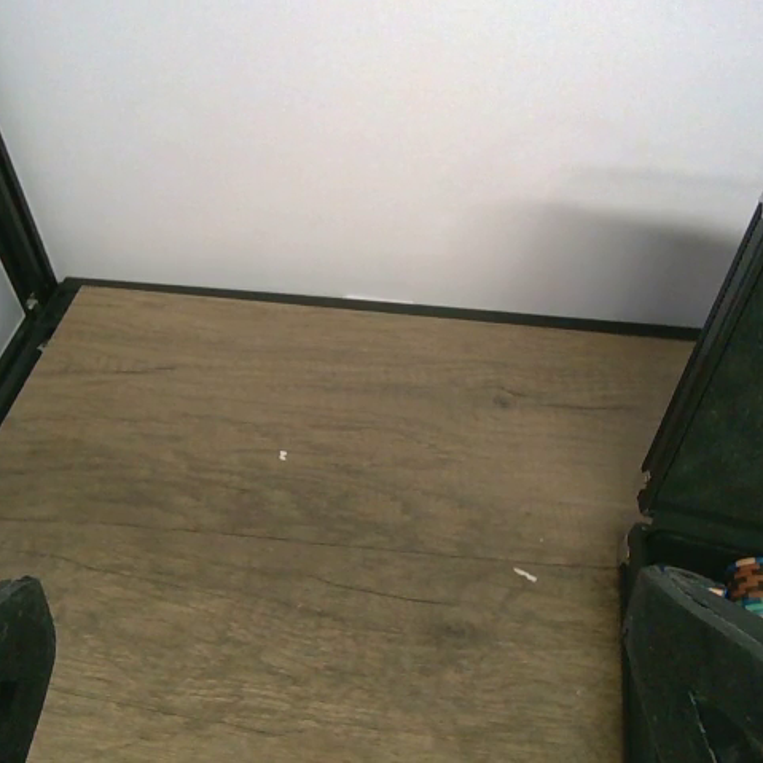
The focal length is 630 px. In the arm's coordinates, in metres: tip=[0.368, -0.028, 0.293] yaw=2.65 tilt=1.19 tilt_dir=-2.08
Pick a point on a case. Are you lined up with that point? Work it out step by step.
Case: pixel (741, 464)
Going straight down, the gripper lands: below the picture
Gap right in the picture: about 0.242 m
Gap up in the picture: about 0.173 m
Picture right, in the arm's axes = (cos(yaw), sin(yaw)) = (cos(2.65), sin(2.65)) = (-0.882, 0.472)
Picture up, in the arm's axes = (-sin(yaw), cos(yaw)) = (-0.472, -0.882)
Move = gap right * picture right + gap up * picture up = 0.242 * (-0.882, 0.472) + 0.173 * (-0.472, -0.882) = (-0.295, -0.038) m
Goal = tip + move = (0.368, -0.028) + (-0.295, -0.038) = (0.073, -0.066) m
Length of the move = sqrt((-0.295)^2 + (-0.038)^2) = 0.297 m
Lined up (within 0.02 m)? 0.297 >= 0.02, so no
